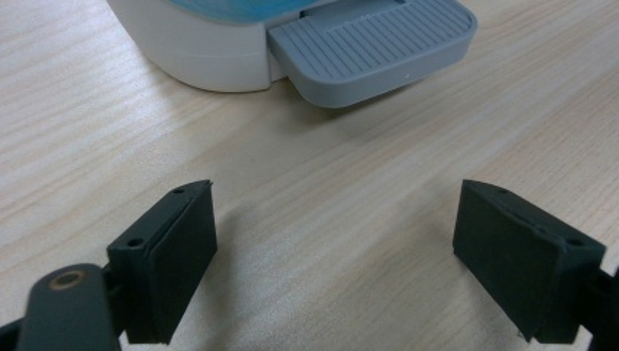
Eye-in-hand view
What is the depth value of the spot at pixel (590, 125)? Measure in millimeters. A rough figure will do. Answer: ~132 millimetres
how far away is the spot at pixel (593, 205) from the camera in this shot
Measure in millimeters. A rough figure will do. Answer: ~114 millimetres
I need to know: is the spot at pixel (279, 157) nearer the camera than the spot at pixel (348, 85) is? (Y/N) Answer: N
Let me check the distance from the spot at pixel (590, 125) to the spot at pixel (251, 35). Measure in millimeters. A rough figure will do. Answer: ~143 millimetres
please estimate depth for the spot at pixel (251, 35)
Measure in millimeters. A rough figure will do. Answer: ~114 millimetres
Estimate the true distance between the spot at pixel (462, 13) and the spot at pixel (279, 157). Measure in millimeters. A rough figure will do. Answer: ~85 millimetres
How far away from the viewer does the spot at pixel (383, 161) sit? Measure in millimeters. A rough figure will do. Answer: ~123 millimetres
